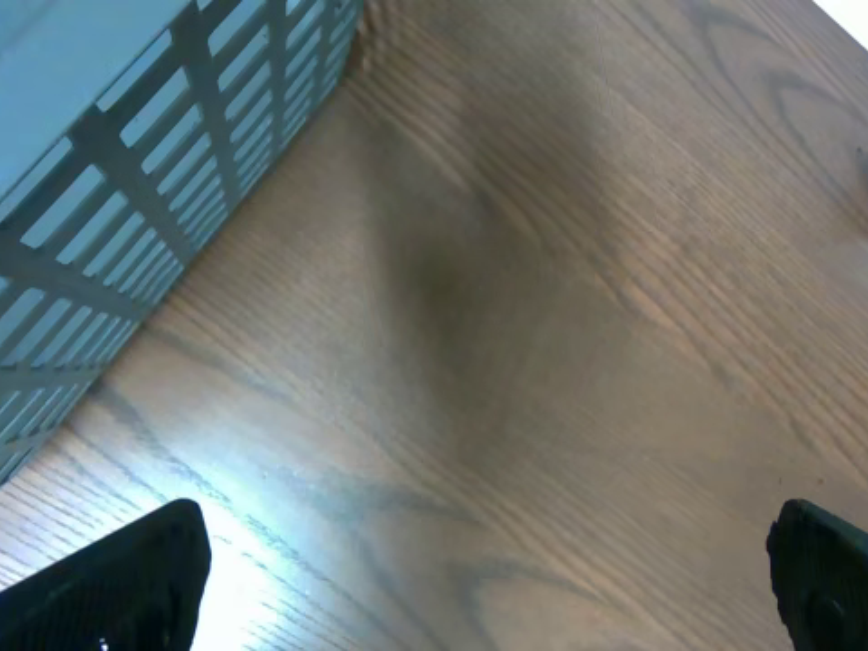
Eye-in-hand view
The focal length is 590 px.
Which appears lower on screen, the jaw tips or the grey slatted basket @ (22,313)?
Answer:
the jaw tips
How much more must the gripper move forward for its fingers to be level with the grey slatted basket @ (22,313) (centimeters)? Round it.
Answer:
around 9 centimeters
